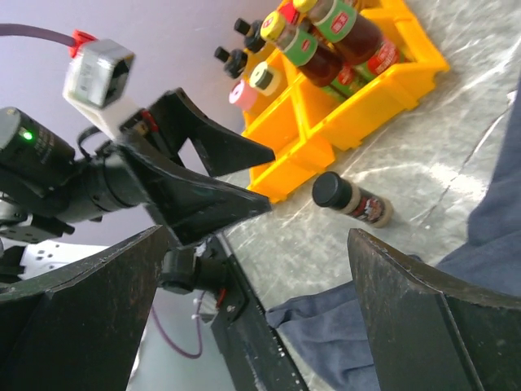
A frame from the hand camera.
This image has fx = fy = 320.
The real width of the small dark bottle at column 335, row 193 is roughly 32 millimetres.
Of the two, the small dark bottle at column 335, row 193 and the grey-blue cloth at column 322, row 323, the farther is the grey-blue cloth.
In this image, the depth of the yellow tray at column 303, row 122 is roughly 454 millimetres.
